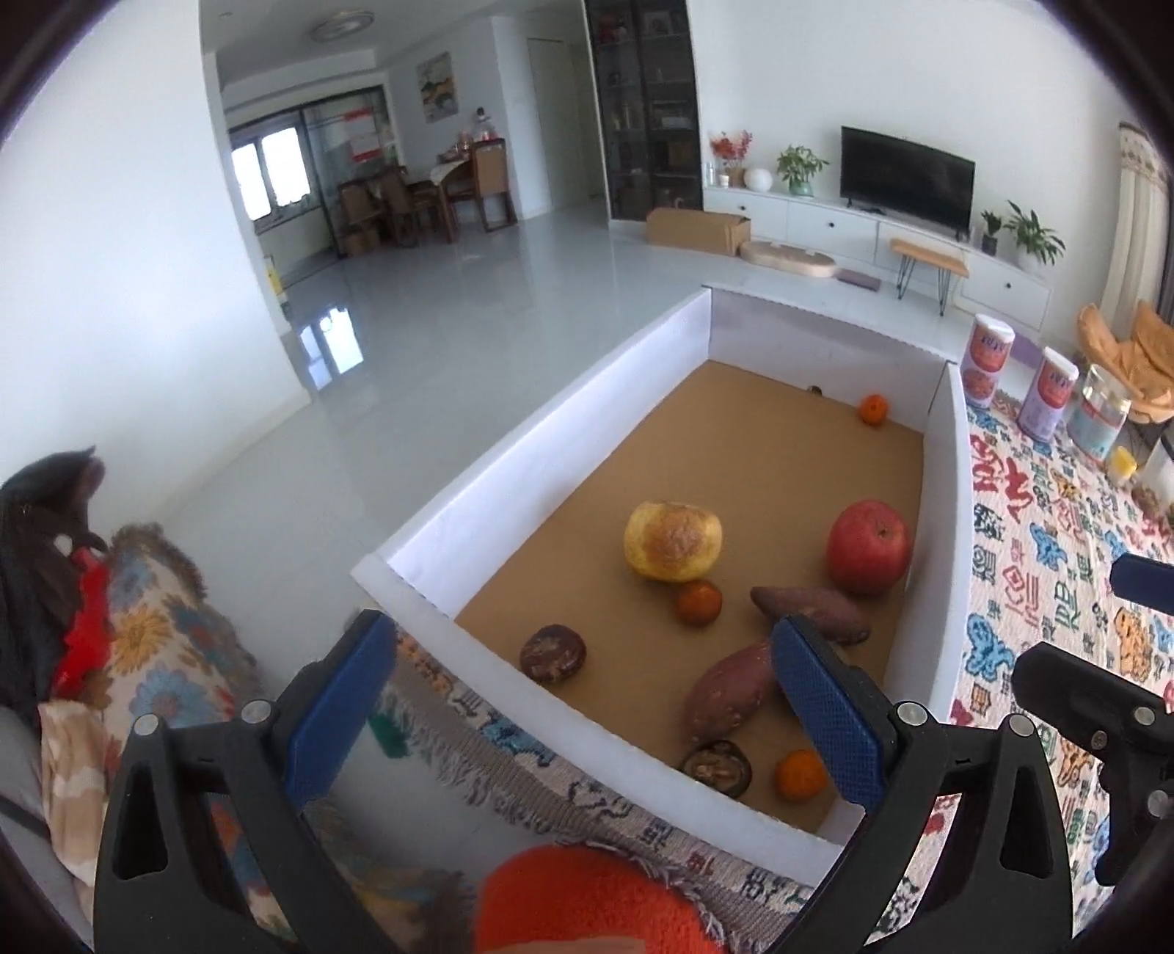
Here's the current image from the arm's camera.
The real width of the wrinkled yellow apple at x=670, y=541 is roughly 0.063 m.
The distance from the wrinkled yellow apple at x=670, y=541 to the white-walled box at x=458, y=541 is 0.136 m.
